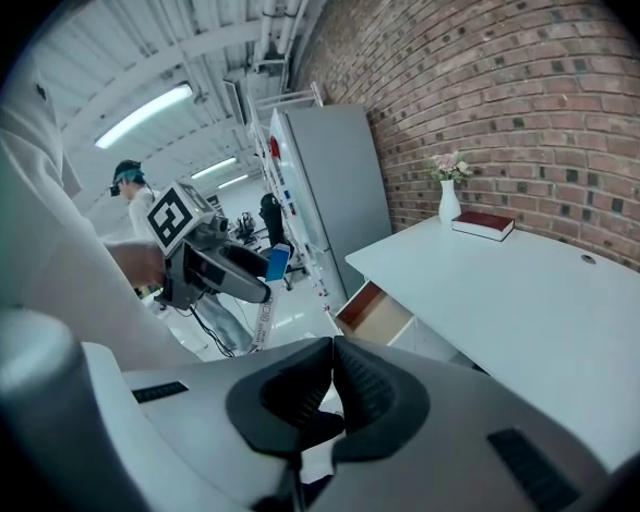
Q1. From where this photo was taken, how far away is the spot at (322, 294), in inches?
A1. Somewhere near 70.8 inches.

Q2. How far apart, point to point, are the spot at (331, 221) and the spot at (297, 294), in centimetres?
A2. Around 133.0 centimetres.

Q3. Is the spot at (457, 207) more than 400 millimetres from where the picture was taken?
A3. yep

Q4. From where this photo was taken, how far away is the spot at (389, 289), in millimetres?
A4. The depth is 454 millimetres.

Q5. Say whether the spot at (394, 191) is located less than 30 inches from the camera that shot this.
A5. nope

